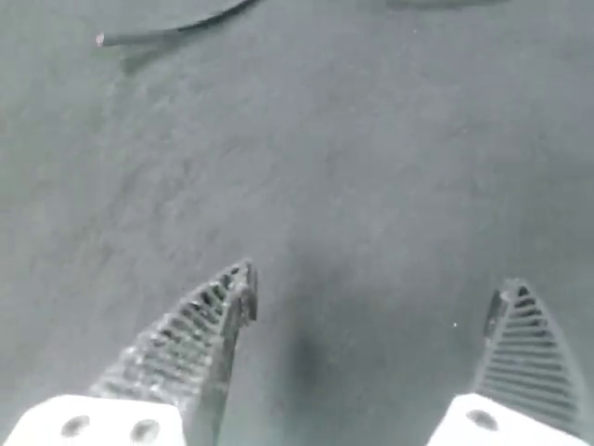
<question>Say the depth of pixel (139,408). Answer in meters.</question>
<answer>0.074 m</answer>
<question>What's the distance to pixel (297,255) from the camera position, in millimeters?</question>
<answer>158 mm</answer>
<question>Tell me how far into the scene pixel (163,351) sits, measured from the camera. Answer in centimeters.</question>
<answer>9.3 cm</answer>
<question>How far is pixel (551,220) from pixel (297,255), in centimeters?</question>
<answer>9.9 cm</answer>
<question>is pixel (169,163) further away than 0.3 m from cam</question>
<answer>no</answer>
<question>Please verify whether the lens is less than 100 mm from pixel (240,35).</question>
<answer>no</answer>
